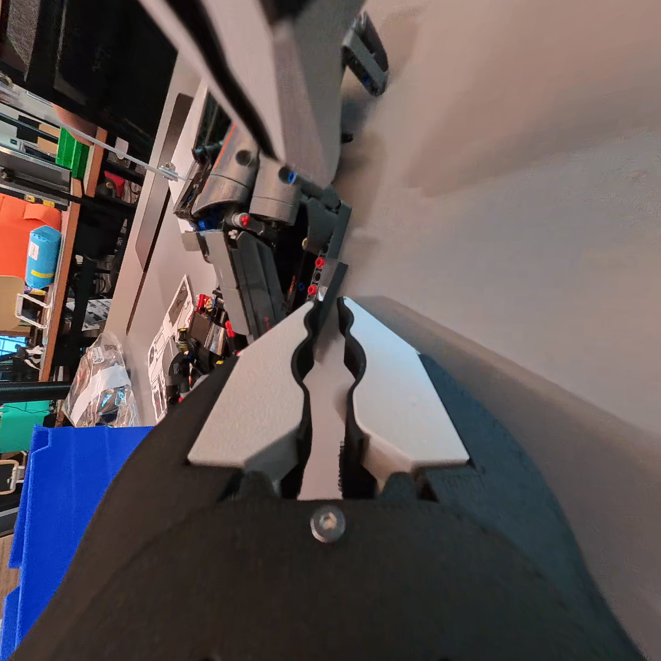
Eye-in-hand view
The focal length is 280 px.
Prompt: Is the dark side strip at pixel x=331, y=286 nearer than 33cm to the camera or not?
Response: yep

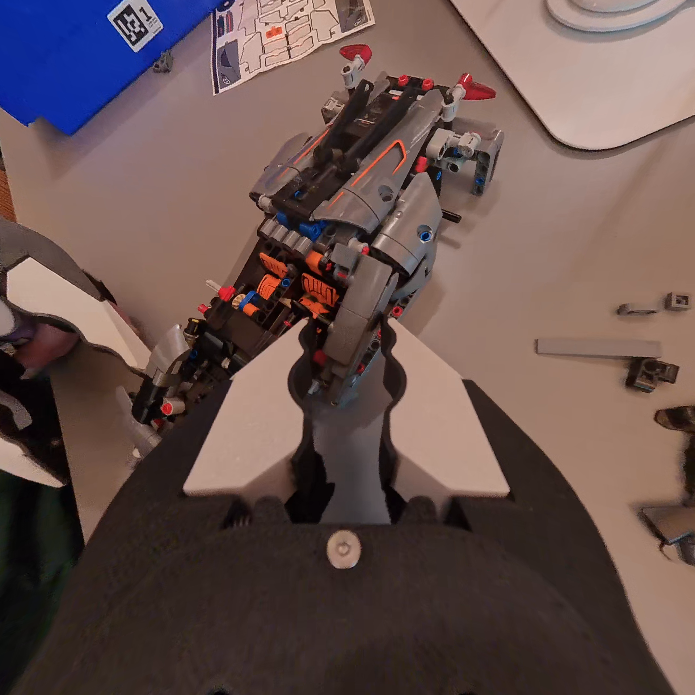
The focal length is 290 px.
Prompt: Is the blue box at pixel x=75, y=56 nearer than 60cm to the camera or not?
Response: yep

